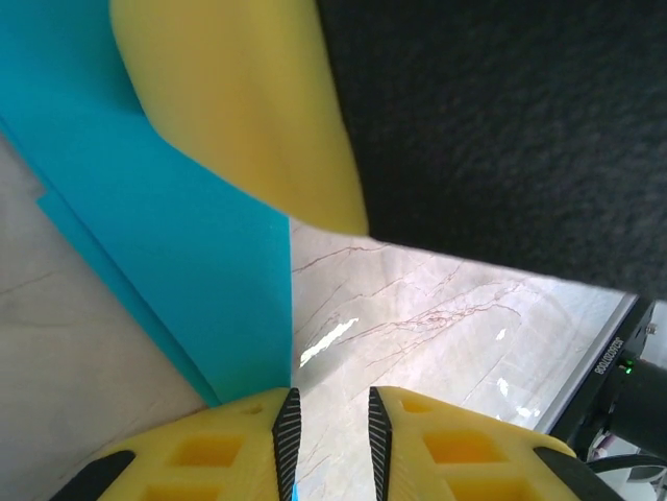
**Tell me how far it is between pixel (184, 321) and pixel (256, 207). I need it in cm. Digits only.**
2.4

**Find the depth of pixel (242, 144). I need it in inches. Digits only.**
1.4

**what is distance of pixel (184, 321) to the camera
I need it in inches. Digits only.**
2.8

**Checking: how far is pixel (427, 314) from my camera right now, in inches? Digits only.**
4.9

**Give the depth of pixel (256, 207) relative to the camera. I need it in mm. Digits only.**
74

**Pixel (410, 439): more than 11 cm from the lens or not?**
No

